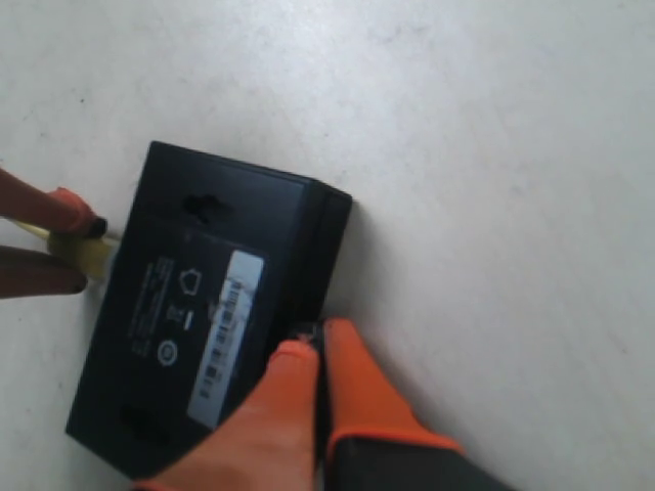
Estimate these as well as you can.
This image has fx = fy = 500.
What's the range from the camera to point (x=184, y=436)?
Point (x=184, y=436) is at a depth of 0.111 m.
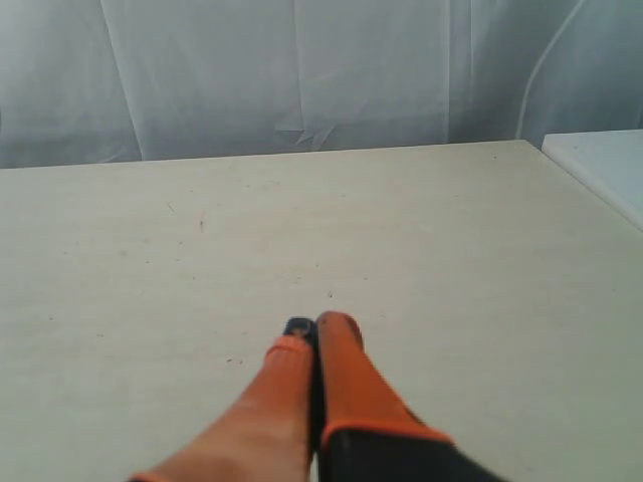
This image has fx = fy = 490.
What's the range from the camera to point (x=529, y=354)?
Point (x=529, y=354) is at a depth of 0.364 m.
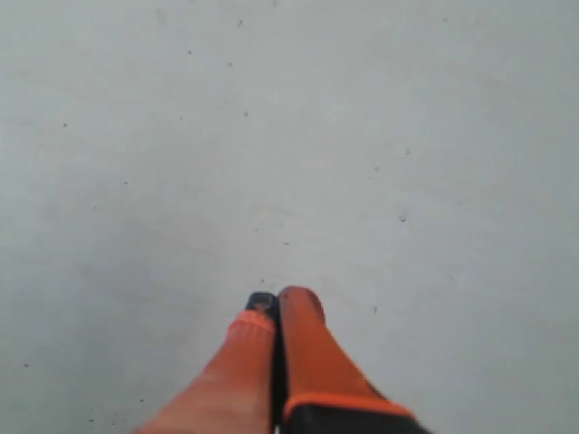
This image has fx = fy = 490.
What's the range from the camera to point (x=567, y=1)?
Point (x=567, y=1) is at a depth of 0.370 m.
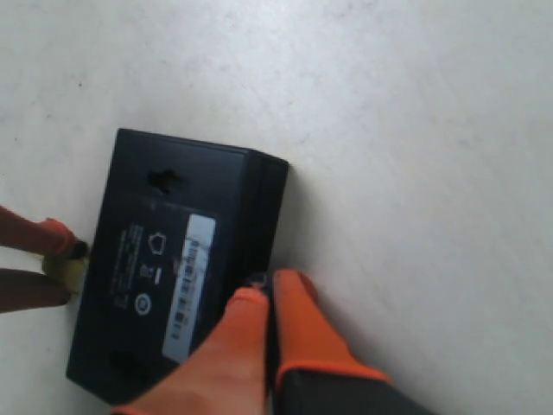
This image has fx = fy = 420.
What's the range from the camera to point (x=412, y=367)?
Point (x=412, y=367) is at a depth of 0.107 m.
